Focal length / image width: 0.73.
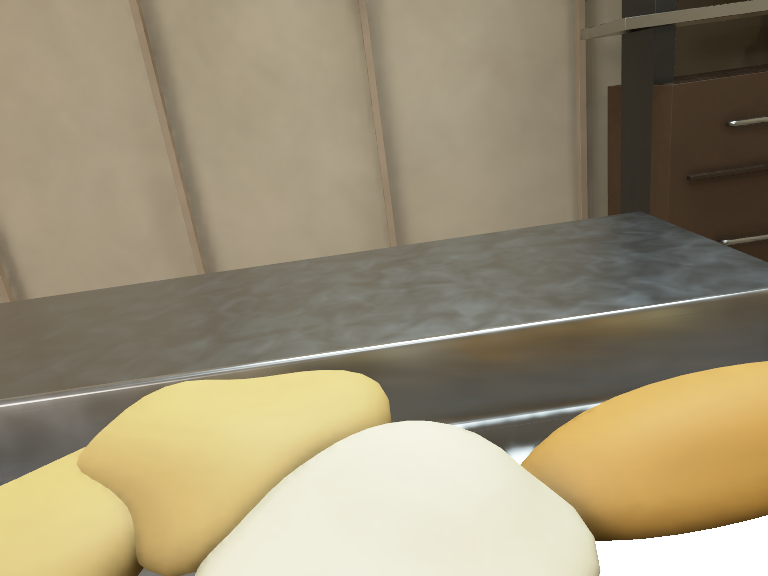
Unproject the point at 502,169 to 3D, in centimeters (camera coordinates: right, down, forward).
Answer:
(42.9, -42.9, 205.3)

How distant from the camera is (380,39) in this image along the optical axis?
6.196 ft

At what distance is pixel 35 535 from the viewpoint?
0.775 feet

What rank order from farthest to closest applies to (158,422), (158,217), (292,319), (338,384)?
(158,217)
(292,319)
(338,384)
(158,422)

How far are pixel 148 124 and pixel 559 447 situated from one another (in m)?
1.98

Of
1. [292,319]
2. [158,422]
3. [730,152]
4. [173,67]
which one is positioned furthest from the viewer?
[173,67]

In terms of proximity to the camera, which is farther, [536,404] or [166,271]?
[166,271]

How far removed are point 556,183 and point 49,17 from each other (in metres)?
1.79

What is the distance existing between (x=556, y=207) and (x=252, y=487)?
2028mm

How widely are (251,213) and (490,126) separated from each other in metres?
0.91

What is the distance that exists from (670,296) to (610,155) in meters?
1.37

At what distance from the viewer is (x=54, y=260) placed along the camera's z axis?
2.06 m

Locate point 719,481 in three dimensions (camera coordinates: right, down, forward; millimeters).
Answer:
(138, 80, 234)

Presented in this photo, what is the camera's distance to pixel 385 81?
193.2cm

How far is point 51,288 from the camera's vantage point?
6.871 feet

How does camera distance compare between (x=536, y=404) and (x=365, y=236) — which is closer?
(x=536, y=404)

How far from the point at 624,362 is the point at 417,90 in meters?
1.64

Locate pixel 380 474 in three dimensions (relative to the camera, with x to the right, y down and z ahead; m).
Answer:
(-0.001, 0.074, 0.226)

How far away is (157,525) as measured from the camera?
242 mm

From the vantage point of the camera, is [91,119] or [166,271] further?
[166,271]

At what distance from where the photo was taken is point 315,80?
6.291 ft

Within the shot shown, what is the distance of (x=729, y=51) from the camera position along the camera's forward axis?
196.9 centimetres

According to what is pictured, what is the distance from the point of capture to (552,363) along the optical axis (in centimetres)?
48.6
